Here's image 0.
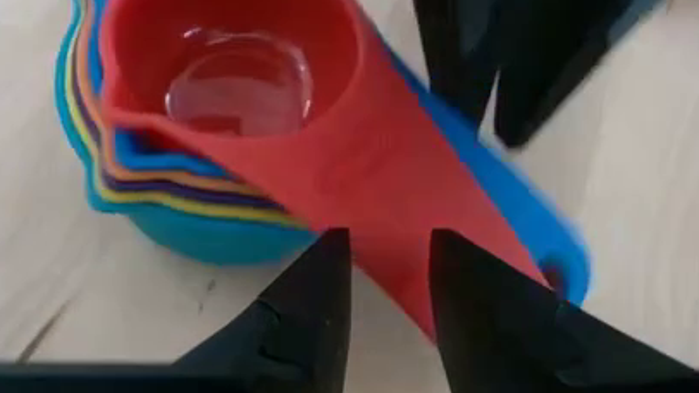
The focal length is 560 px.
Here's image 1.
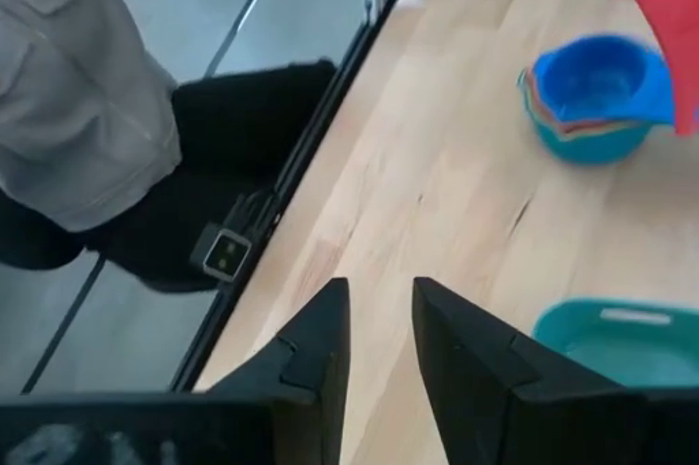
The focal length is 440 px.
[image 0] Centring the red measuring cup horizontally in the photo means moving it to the right.
